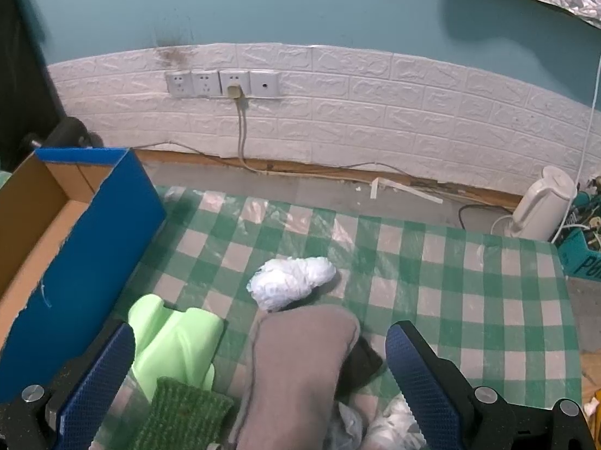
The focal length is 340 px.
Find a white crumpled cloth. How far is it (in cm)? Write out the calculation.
Position in the image: (291, 282)
Edge pixels: (251, 297), (327, 258)
Apparent span = √((327 − 251)² + (297 − 258)²) = 85 px
True span ≈ 9.1 cm
Depth = focal length × true span ÷ apparent span = 340 × 9.1 ÷ 85 = 36.4 cm
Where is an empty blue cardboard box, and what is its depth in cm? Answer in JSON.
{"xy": [100, 229], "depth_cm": 31.7}
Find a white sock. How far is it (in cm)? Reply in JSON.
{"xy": [389, 436], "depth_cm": 23.4}
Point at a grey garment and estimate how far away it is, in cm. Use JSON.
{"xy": [296, 399], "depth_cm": 23.7}
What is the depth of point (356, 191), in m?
0.96
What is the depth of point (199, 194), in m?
0.45
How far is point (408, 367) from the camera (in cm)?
9.0
